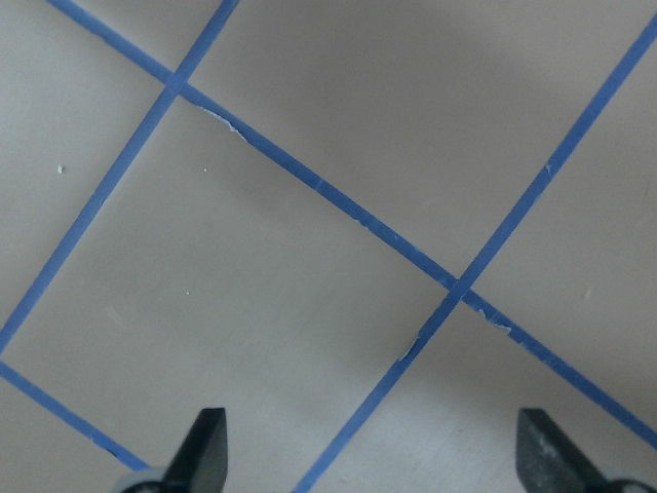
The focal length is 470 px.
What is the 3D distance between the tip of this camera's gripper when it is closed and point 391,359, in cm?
19.1

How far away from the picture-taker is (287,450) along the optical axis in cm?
35.3

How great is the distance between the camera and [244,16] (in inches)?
12.88

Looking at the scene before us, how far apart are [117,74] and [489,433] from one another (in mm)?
372

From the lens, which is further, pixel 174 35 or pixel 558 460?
pixel 174 35

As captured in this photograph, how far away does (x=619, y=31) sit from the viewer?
1.072 feet

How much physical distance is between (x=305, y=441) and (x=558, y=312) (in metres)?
0.21

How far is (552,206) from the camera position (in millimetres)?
337

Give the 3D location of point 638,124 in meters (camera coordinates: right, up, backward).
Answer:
(0.214, 0.085, -0.332)

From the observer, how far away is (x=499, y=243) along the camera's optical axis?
1.113ft

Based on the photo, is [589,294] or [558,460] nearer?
[558,460]

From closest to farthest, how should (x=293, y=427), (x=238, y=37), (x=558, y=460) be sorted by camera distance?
(x=558, y=460) → (x=238, y=37) → (x=293, y=427)

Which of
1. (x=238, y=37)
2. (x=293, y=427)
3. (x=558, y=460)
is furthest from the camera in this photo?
(x=293, y=427)

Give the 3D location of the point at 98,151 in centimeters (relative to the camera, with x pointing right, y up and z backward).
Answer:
(-16.6, 6.7, -33.5)

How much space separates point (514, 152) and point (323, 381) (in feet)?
0.70

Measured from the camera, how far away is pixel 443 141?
0.33 meters

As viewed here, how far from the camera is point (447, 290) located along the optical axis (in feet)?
1.12

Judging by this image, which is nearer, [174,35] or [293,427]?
[174,35]

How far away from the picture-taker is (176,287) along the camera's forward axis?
34.3 centimetres

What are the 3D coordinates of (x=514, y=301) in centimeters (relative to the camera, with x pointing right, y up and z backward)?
(13.1, -4.0, -34.3)

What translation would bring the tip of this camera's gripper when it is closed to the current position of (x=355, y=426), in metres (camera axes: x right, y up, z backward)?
(0.005, -0.075, -0.191)

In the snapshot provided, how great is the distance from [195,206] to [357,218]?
11.6 centimetres

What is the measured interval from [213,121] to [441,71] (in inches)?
6.43

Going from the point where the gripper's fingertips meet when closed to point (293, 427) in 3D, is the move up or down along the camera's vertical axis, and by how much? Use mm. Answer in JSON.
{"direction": "down", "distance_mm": 76}

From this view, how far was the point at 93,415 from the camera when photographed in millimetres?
351

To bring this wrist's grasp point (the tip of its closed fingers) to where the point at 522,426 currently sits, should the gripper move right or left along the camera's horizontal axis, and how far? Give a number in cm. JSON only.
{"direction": "right", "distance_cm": 4.4}

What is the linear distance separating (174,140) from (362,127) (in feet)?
0.44
